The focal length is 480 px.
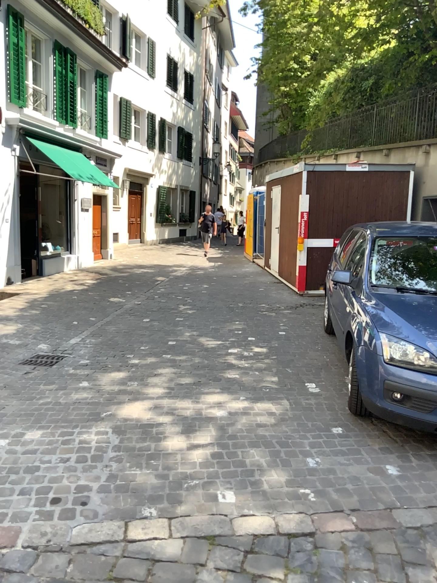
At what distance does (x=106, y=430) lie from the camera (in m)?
3.40

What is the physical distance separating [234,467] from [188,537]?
2.25 feet

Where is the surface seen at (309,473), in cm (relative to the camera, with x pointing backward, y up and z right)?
(-291, -110, 54)

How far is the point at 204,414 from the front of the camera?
369cm

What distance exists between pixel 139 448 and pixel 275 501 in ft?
3.22

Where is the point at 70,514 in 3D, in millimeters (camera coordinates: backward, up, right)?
(-2463, -1144, -758)

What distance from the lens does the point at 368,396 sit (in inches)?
129

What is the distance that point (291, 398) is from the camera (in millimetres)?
4051

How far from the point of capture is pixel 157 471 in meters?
2.88

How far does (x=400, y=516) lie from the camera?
99.5 inches

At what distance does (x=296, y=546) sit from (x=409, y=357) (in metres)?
1.53

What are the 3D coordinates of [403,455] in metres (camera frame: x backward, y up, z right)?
(-3.14, -1.07, 1.19)

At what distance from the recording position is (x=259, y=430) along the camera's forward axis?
3.43 m

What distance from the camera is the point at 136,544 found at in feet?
7.41

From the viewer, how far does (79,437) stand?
3291mm
